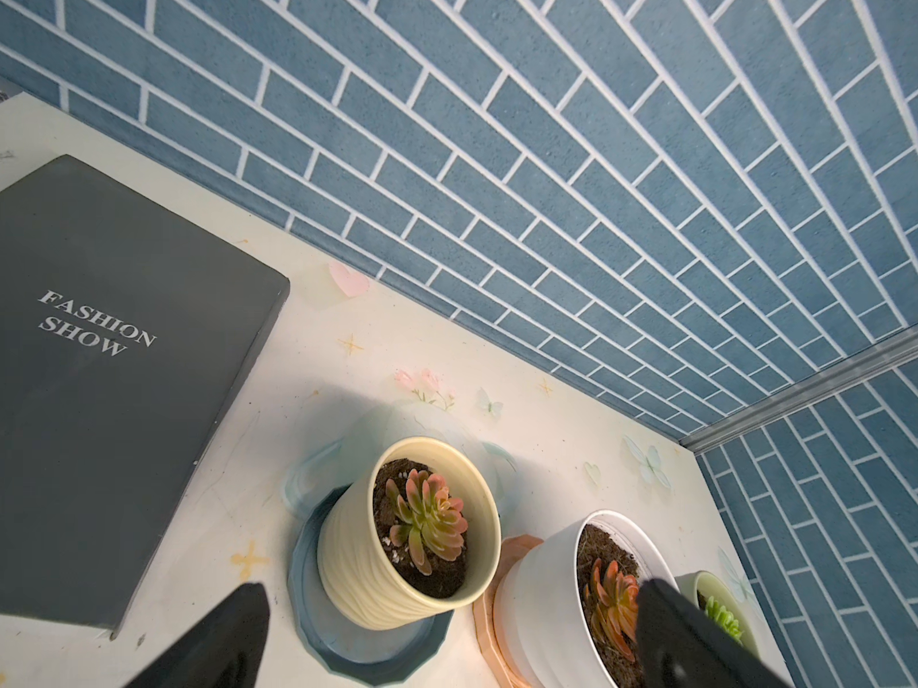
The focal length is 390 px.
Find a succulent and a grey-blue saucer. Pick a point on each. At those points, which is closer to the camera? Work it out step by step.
Succulent: at (435, 526), depth ≈ 25.2 cm
Grey-blue saucer: at (377, 657), depth ≈ 27.8 cm
Depths: 25.2 < 27.8
Answer: succulent
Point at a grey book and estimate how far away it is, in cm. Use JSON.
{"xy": [94, 319], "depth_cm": 25.8}
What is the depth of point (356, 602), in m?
0.250
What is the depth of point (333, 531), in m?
0.263
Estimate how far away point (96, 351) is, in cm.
25.0
